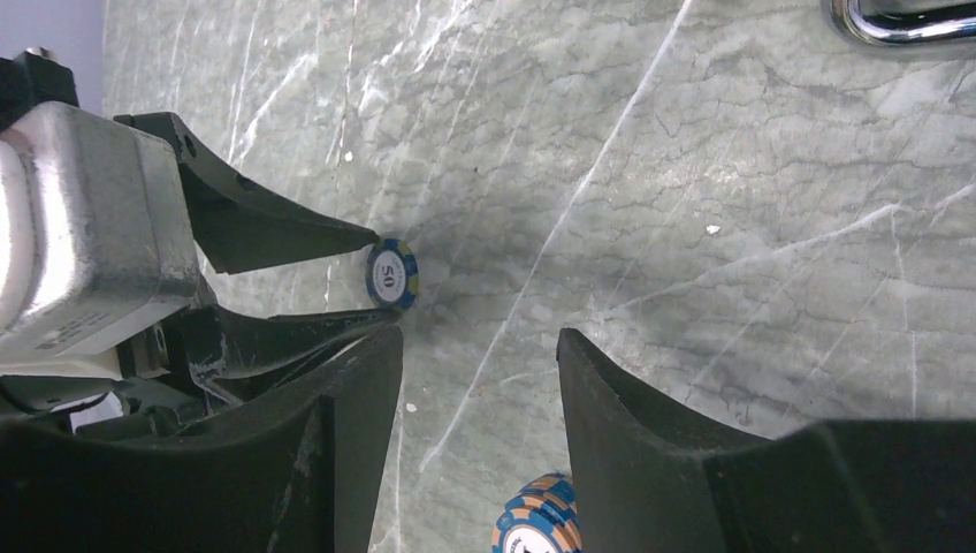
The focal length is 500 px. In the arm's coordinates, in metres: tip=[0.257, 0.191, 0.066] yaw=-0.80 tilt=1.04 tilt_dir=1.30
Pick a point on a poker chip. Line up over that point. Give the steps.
Poker chip: pixel (391, 262)
Spot straight below the gripper: (579, 319)
Offset right in the picture ~ -0.107 m
Offset up in the picture ~ 0.022 m
Picture right, in the arm's axes = (cos(yaw), sin(yaw)) = (cos(-0.80), sin(-0.80)) = (0.697, -0.717)
Picture up, in the arm's axes = (-sin(yaw), cos(yaw)) = (0.717, 0.697)
Move = offset right * picture right + offset up * picture up = -0.107 * (0.697, -0.717) + 0.022 * (0.717, 0.697) = (-0.059, 0.092) m
Goal = tip + move = (0.257, 0.191) + (-0.059, 0.092) = (0.198, 0.283) m
Length of the move = sqrt((-0.059)**2 + 0.092**2) = 0.109 m
Lined up already (within 0.02 m)? 0.109 >= 0.02, so no
